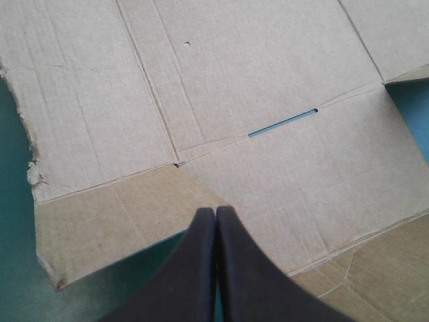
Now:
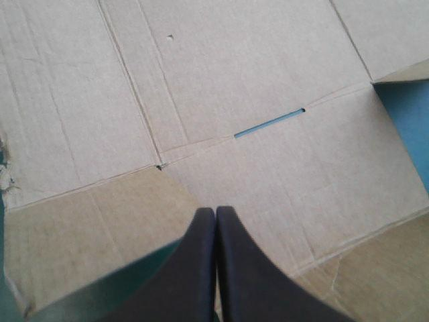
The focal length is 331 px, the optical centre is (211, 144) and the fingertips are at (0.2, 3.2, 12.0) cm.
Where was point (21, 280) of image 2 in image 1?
[53, 259]
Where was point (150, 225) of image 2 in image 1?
[170, 213]
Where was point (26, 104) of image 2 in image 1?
[54, 107]
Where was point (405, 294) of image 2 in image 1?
[417, 280]
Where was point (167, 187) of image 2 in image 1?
[185, 182]
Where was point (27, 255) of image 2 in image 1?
[57, 239]
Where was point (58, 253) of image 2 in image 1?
[85, 237]
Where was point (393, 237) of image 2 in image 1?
[406, 231]
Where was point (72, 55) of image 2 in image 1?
[96, 62]
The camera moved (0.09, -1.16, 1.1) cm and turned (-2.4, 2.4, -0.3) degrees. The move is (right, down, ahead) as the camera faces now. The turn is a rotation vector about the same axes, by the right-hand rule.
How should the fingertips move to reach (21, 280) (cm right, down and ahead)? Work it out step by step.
Match in image 1: (53, 259)
Lens distortion: small
Corrected for the turn = (53, 259) rotated by (2.4, -2.4, 0.3) degrees = (37, 245)
Disparity in y = 245 - 280 = -35 px
Pixels from centre = 245 - 144 = 101 px
Depth = (focal length * move down - pixels from centre * move ahead) / disparity = (331 * (-1.16) - 101 * 1.1) / (-35) = (-383.96 - 111.1) / (-35) = -495.06 / (-35) = 14.1 cm
Right of the camera = (x - centre x) * depth / focal length = (21 - 211) * 14.1 / 331 = -8.1 cm
Down from the camera = (y - centre y) * depth / focal length = (280 - 144) * 14.1 / 331 = 5.8 cm
From the fingertips = (right, down, depth) - fingertips = (-8.1, 5.8, 14.1) - (0.2, 3.2, 12.0) = (-8.3, 2.6, 2.1) cm
Is that point where the fingertips would close? no
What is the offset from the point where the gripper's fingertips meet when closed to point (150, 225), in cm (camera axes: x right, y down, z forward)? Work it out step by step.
Match in image 1: (170, 213)
Lens distortion: small
Corrected for the turn = (170, 213) rotated by (2.4, -2.4, 0.3) degrees = (156, 199)
Disparity in y = 199 - 225 = -26 px
Pixels from centre = 199 - 144 = 55 px
Depth = (focal length * move down - pixels from centre * move ahead) / disparity = (331 * (-1.16) - 55 * 1.1) / (-26) = (-383.96 - 60.5) / (-26) = -444.46 / (-26) = 17.1 cm
Right of the camera = (x - centre x) * depth / focal length = (150 - 211) * 17.1 / 331 = -3.2 cm
Down from the camera = (y - centre y) * depth / focal length = (225 - 144) * 17.1 / 331 = 4.2 cm
From the fingertips = (right, down, depth) - fingertips = (-3.2, 4.2, 17.1) - (0.2, 3.2, 12.0) = (-3.4, 1.0, 5.1) cm
Is that point where the fingertips would close? no
